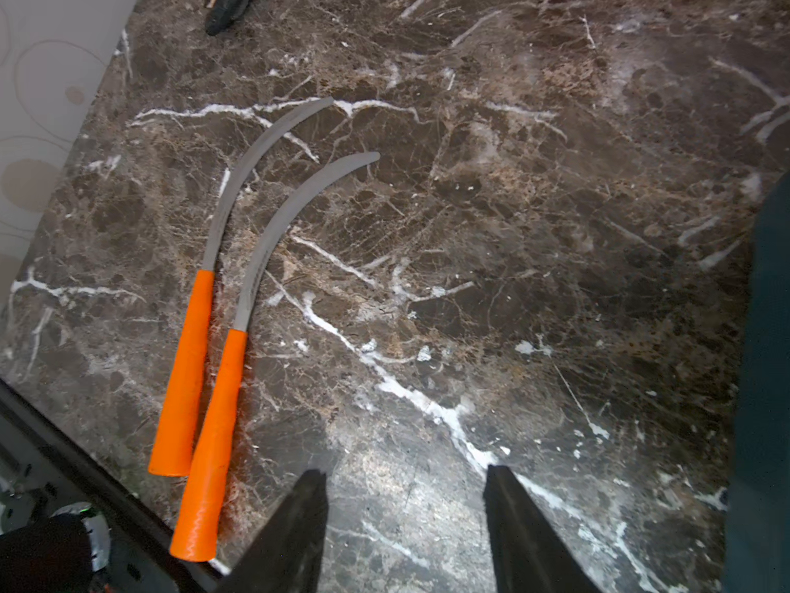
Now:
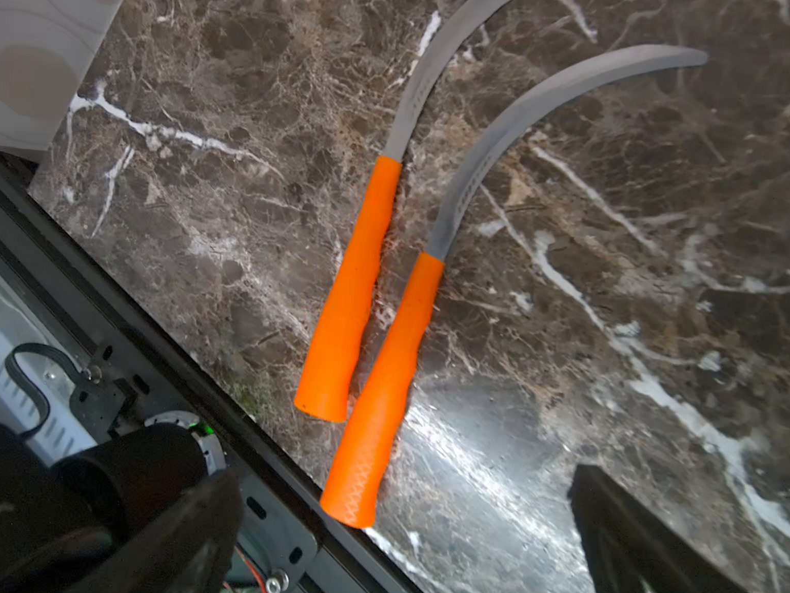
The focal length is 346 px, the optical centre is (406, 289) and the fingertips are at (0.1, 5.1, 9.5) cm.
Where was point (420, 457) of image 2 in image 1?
[252, 491]
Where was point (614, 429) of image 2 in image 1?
[374, 426]
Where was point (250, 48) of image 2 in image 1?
[121, 220]
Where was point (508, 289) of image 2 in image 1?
[292, 340]
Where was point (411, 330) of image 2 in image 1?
[226, 388]
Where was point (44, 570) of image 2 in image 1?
out of view
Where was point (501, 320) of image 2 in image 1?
[291, 363]
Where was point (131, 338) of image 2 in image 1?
[46, 454]
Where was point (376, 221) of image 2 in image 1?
[200, 314]
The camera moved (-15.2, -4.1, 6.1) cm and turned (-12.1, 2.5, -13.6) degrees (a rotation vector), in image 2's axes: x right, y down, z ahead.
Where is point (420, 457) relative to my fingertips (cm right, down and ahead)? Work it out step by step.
In image 1: (252, 491)
Lens distortion: small
Corrected for the turn = (252, 491) rotated by (12.1, -2.5, 13.6) degrees = (215, 367)
Shift in x = 215 - 420 = -205 px
Pixels from centre = 215 - 406 = -191 px
Depth = (focal length · move right - pixels from centre · move ahead) / shift = (346 · (-15.2) - (-191) · 6.1) / (-205) = (-5259.2 - (-1165.1)) / (-205) = -4094.1 / (-205) = 20.0 cm
Right of the camera ≈ 0.8 cm
Down from the camera ≈ 9.1 cm
Offset = (right, down, depth) - fingertips = (0.8, 9.1, 20.0) - (0.1, 5.1, 9.5) = (0.7, 4.0, 10.5) cm
Would closing now pinch that exact spot? no
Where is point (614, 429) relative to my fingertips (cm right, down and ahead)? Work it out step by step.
In image 1: (374, 426)
Lens distortion: small
Corrected for the turn = (374, 426) rotated by (12.1, -2.5, 13.6) degrees = (339, 336)
Shift in x = 339 - 614 = -275 px
Pixels from centre = 339 - 406 = -67 px
Depth = (focal length · move right - pixels from centre · move ahead) / shift = (346 · (-15.2) - (-67) · 6.1) / (-275) = (-5259.2 - (-408.7)) / (-275) = -4850.5 / (-275) = 17.6 cm
Right of the camera ≈ 10.6 cm
Down from the camera ≈ 6.7 cm
Offset = (right, down, depth) - fingertips = (10.6, 6.7, 17.6) - (0.1, 5.1, 9.5) = (10.5, 1.6, 8.1) cm
Would closing now pinch that exact spot? no
